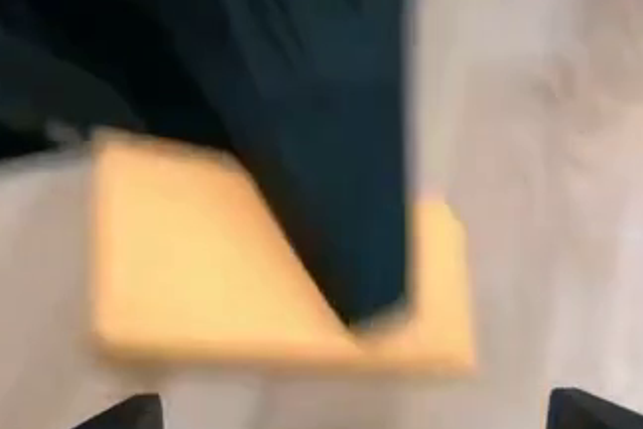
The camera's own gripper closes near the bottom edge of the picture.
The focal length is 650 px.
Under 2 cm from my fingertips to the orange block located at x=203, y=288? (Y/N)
N
